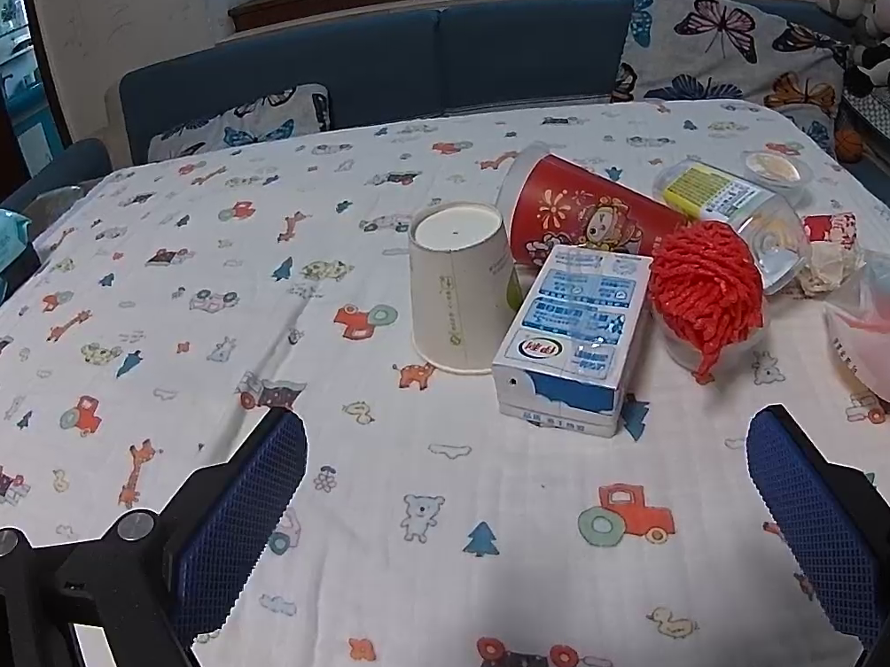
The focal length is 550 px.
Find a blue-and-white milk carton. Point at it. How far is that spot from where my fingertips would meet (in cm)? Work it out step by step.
Where the fingertips would meet: at (520, 400), depth: about 13.1 cm
Blue-and-white milk carton: at (577, 347), depth: about 27.0 cm
Forward = object depth - fingertip depth = 27.0 - 13.1 = 13.9 cm
Right of the fingertips: about 2.8 cm
Down from the fingertips: about 1.0 cm
Total distance = sqrt(forward^2 + right^2 + down^2) = sqrt(13.9^2 + 2.8^2 + 1.0^2) = 14.2 cm
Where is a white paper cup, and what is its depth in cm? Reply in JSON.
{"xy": [457, 285], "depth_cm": 28.4}
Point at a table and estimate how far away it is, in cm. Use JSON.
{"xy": [169, 205], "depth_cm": 54.3}
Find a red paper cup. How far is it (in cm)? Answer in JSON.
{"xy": [586, 219], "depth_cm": 33.5}
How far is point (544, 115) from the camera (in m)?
0.652
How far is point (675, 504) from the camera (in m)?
0.231
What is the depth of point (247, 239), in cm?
46.6
